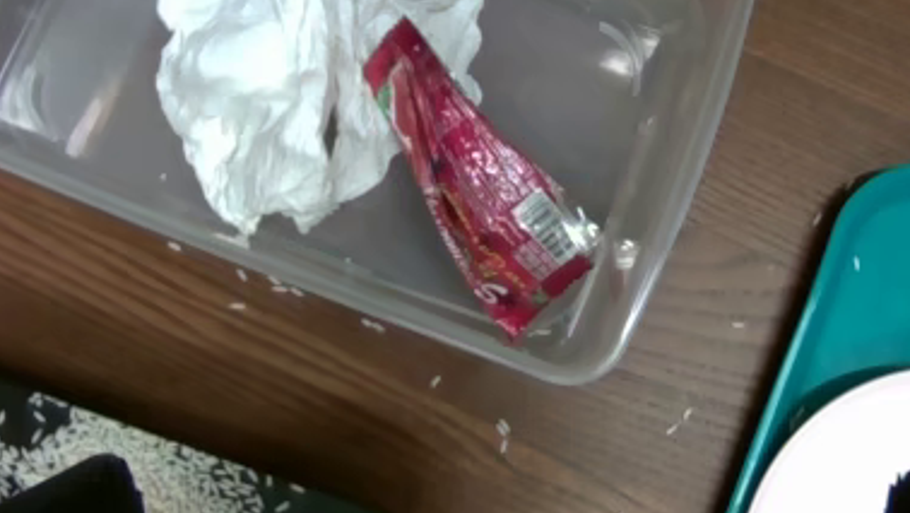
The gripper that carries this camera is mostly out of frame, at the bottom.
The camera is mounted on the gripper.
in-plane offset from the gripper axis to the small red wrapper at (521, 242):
2 millimeters to the right and 86 millimeters down.
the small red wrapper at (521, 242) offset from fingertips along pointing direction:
234 millimeters.
